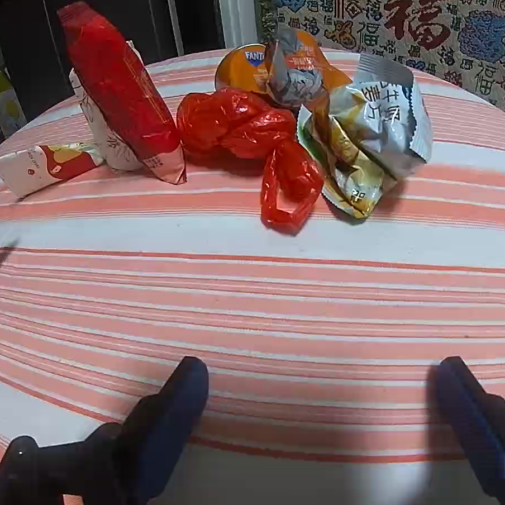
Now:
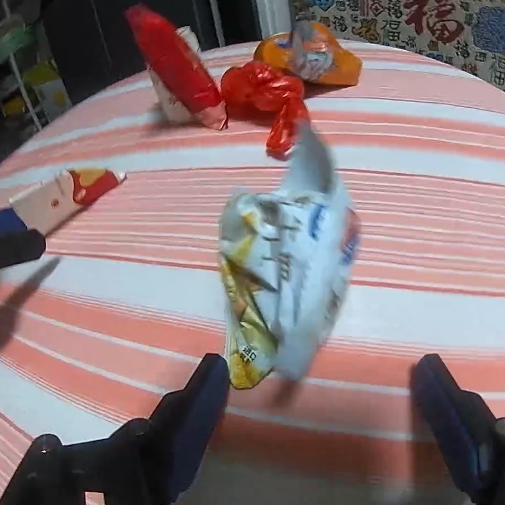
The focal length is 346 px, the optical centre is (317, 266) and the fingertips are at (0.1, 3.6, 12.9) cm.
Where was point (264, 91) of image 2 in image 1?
[244, 133]
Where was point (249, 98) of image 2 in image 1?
[222, 141]
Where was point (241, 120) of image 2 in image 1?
[209, 169]
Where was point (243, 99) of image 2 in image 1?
[214, 143]
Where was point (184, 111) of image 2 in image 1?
[129, 156]
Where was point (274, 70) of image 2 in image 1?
[253, 100]
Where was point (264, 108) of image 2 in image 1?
[244, 154]
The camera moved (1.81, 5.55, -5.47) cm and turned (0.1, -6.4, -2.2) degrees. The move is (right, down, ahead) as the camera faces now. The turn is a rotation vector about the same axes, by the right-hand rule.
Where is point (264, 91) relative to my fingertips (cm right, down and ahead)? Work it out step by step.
In image 1: (244, 133)
Lens distortion: too large to triangulate
Depth ~ 22.0 cm
Right of the camera ~ -3.8 cm
Down from the camera ~ -12.4 cm
From the fingertips = (right, down, depth) - fingertips = (-3.8, -12.4, 22.0) - (0.1, 3.6, 12.9) = (-3.9, -16.0, 9.1) cm
If I closed now, would that point be between the fingertips? no
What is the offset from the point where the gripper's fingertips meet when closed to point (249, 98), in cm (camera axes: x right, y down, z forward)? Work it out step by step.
In image 1: (222, 141)
Lens distortion: too large to triangulate
Depth ~ 22.8 cm
Right of the camera ~ -5.0 cm
Down from the camera ~ -12.3 cm
From the fingertips = (right, down, depth) - fingertips = (-5.0, -12.3, 22.8) - (0.1, 3.6, 12.9) = (-5.1, -15.9, 9.9) cm
If I closed now, would that point be between the fingertips? no
